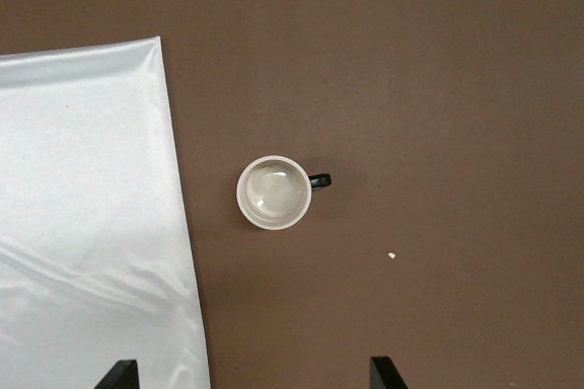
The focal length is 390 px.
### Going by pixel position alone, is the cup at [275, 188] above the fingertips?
Yes.

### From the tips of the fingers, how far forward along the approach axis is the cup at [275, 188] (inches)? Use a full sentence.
The fingertips would draw even with the cup at [275, 188] after a forward move of 17 inches.

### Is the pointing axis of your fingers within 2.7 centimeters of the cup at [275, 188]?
no

